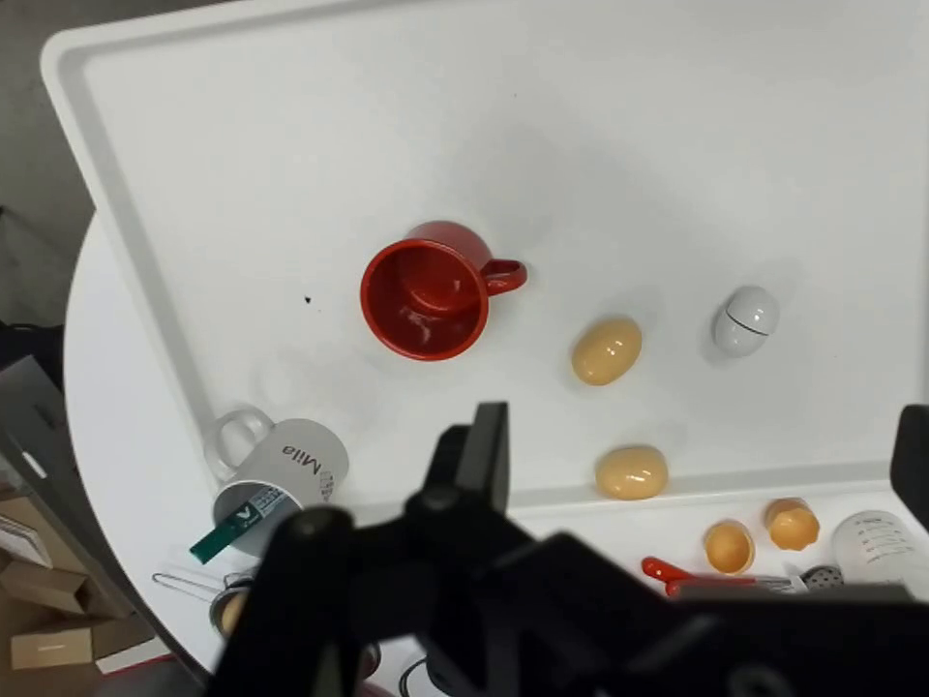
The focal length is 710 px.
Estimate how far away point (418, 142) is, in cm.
53.8
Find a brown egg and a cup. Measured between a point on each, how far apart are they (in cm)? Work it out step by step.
Brown egg: pixel (605, 351), depth ≈ 55.8 cm
Cup: pixel (295, 463), depth ≈ 60.0 cm
Offset across the image ≈ 27.6 cm
Depth offset = 60.0 − 55.8 = 4.2 cm
Total distance = √(offset across the image² + depth offset²) = √(27.6² + 4.2²) = 27.9 cm
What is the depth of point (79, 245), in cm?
143.2
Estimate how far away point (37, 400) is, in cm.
82.4
